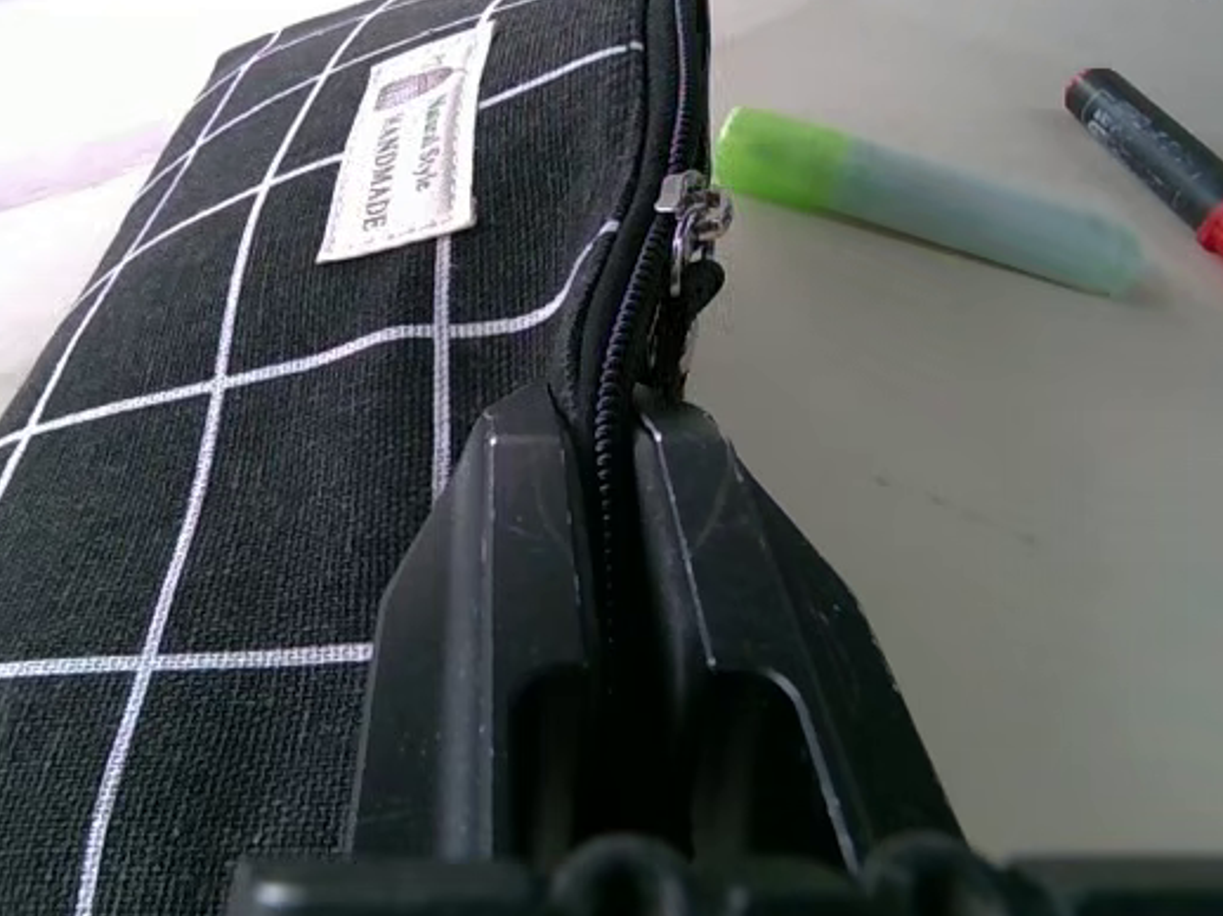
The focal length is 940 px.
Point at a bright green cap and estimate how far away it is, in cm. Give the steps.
Position in the image: (777, 159)
Edges: (769, 198), (790, 118)
Span in pixels = sqrt((790 - 769)**2 + (198 - 118)**2) = 83 px
Actual span ~ 2.3 cm
Depth = focal length * actual span / span in pixels = 940 * 2.3 / 83 = 26.0 cm
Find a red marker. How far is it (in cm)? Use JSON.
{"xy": [1207, 194], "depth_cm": 26.3}
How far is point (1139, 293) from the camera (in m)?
0.257
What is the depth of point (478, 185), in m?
0.139
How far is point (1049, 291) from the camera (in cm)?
25.5
